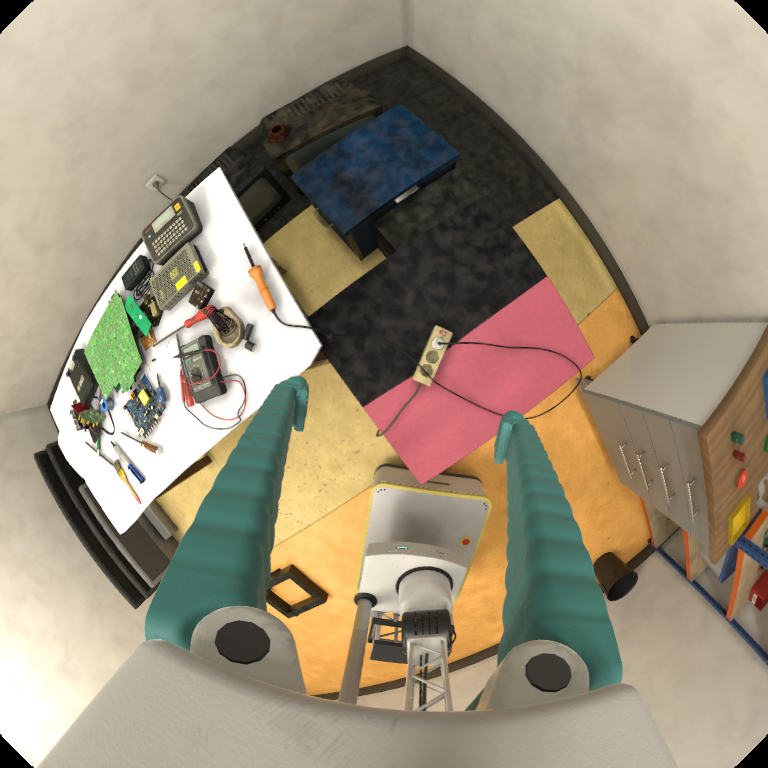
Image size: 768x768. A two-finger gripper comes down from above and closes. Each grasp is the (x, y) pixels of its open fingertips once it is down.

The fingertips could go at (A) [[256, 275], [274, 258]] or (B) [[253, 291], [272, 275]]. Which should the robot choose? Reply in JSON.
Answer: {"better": "B", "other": "finger_hits_object"}

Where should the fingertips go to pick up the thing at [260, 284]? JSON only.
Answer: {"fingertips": [[260, 305], [277, 287]]}

